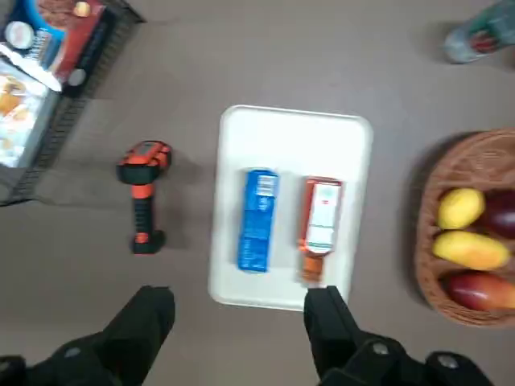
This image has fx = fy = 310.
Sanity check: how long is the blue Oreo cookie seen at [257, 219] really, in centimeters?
17.9
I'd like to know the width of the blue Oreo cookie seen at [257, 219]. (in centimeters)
5.3
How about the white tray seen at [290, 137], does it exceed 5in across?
Yes.
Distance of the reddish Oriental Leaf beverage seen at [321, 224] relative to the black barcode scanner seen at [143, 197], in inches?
11.6
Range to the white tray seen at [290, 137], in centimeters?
55.9
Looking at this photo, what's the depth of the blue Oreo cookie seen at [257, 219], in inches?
20.8
